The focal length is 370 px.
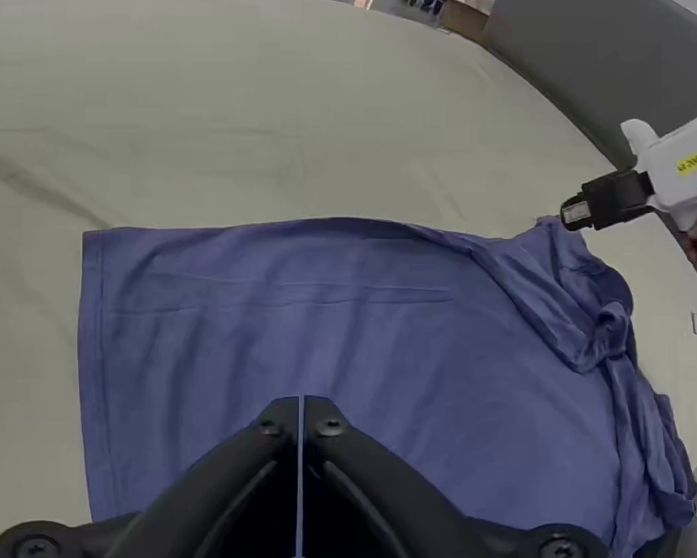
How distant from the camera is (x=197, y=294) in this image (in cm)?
26.0

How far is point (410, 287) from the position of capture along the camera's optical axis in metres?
0.336

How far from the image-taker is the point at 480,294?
362 millimetres

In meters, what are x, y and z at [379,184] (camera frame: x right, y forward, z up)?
(0.037, 0.420, 0.107)

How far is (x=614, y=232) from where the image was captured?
0.590 m

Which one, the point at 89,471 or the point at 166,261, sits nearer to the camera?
the point at 89,471

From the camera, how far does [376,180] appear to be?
1.385 feet

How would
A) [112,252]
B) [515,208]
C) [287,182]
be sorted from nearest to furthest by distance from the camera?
1. [112,252]
2. [287,182]
3. [515,208]

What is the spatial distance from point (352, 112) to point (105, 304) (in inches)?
16.76

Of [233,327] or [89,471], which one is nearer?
[89,471]

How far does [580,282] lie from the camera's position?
0.412 m

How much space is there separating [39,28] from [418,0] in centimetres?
576.7

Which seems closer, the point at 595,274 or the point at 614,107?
the point at 595,274

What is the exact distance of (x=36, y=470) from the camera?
15.0 cm

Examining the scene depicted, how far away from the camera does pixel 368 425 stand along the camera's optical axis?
0.247 metres

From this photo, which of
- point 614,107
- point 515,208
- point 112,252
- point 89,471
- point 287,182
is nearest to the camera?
point 89,471

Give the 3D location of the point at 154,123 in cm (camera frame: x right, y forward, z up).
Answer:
(-21.7, 35.9, 17.4)

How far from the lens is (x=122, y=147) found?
320 mm

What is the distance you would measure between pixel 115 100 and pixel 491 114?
2.325 feet

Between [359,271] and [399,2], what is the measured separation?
18.721 feet

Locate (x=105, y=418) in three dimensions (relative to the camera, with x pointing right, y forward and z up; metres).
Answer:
(-0.143, 0.187, -0.090)

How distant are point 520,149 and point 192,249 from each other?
633 mm

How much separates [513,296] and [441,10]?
17.982 feet
